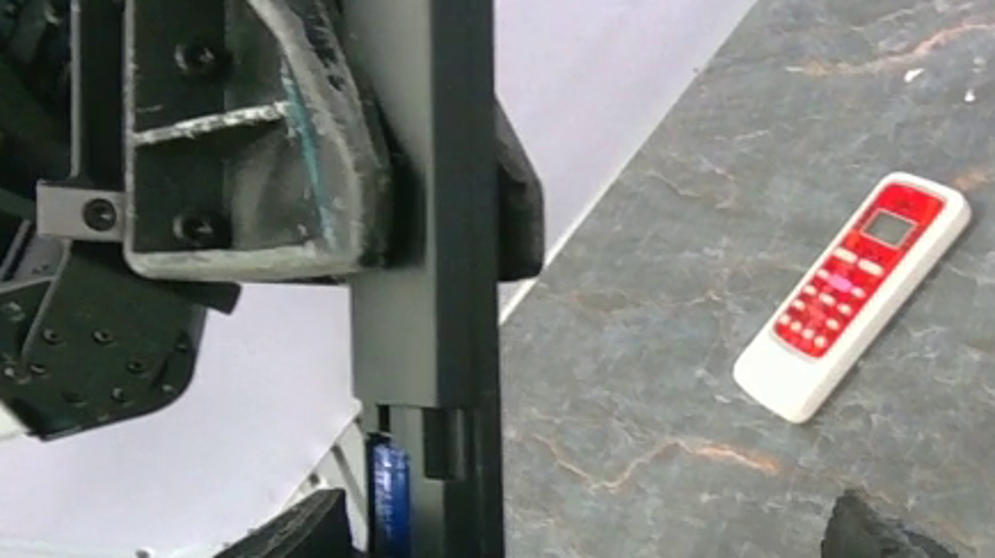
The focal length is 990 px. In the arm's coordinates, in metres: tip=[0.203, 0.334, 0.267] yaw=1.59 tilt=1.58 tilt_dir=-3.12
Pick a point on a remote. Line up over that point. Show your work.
Remote: pixel (884, 254)
Spot straight below the gripper: (588, 507)
Offset right in the picture ≈ -0.021 m (measured in the arm's xy plane; from this camera angle, the point appears right of the landing spot)
Offset up in the picture ≈ 0.268 m
Picture right, in the arm's axes = (cos(yaw), sin(yaw)) = (cos(1.59), sin(1.59)) = (-0.019, 1.000)
Picture up, in the arm's axes = (-sin(yaw), cos(yaw)) = (-1.000, -0.019)
Move = offset right × picture right + offset up × picture up = -0.021 × (-0.019, 1.000) + 0.268 × (-1.000, -0.019) = (-0.268, -0.026) m
Goal = tip + move = (0.203, 0.334) + (-0.268, -0.026) = (-0.065, 0.308) m
Distance to move = √((-0.268)² + (-0.026)²) = 0.269 m
Lined up before moving (within 0.02 m)? 0.269 ≥ 0.02, so no
